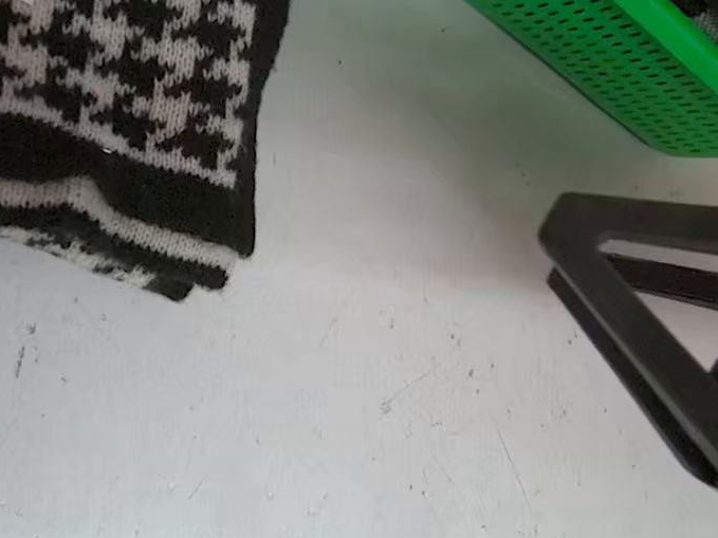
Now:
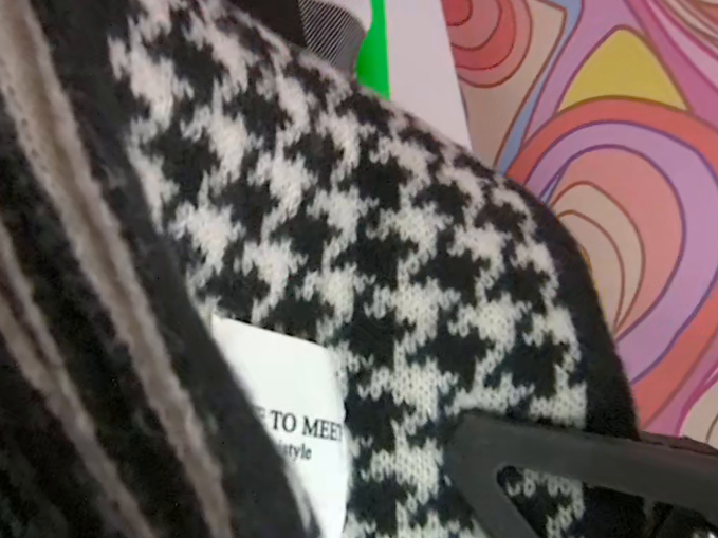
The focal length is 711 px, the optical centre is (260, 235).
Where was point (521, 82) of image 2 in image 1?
out of view
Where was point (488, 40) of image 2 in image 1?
out of view
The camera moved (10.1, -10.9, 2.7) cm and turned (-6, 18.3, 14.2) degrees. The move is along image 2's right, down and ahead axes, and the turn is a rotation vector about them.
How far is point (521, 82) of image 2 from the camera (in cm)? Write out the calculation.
Match in image 1: out of view, so can't triangulate
Depth by eye: about 75.3 cm
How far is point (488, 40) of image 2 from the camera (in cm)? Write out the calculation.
Match in image 1: out of view, so can't triangulate
Depth by eye: about 77.4 cm
